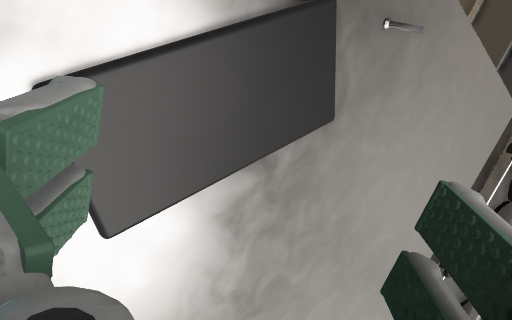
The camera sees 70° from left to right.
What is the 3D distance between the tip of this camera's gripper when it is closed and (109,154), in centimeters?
18.6

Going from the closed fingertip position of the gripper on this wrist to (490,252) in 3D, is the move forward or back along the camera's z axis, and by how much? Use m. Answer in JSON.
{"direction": "back", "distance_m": 0.033}

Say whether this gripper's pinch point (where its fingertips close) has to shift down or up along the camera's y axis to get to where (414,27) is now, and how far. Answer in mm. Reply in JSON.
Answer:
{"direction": "up", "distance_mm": 161}

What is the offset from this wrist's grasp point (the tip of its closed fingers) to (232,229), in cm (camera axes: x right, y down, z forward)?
(-2.8, 6.5, 29.0)

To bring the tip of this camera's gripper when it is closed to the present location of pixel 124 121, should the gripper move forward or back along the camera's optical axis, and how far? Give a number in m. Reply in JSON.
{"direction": "forward", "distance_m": 0.146}

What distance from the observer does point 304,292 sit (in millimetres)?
584

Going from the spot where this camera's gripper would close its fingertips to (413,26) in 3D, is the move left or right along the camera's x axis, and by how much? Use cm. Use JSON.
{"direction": "right", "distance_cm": 17.4}

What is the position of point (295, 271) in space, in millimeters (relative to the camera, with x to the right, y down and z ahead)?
(58, 163, 541)

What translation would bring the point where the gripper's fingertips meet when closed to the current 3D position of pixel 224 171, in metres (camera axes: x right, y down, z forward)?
(-0.031, -0.003, 0.227)

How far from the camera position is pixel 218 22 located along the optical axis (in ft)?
0.997

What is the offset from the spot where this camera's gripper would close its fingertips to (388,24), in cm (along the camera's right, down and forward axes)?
(15.4, -17.2, 30.4)

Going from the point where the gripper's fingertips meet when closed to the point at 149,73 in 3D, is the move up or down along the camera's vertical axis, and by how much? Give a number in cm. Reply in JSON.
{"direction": "up", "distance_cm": 7.7}

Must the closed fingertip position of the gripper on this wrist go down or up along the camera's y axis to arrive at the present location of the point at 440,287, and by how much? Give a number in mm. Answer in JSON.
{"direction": "down", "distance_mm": 27}

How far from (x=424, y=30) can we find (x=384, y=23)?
48 mm

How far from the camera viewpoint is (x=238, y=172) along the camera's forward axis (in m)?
0.388

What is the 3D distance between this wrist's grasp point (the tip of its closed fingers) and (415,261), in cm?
5.9

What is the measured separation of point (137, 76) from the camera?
0.266m

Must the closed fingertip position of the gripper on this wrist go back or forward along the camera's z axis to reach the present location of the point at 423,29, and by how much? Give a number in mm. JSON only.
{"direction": "forward", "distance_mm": 273}
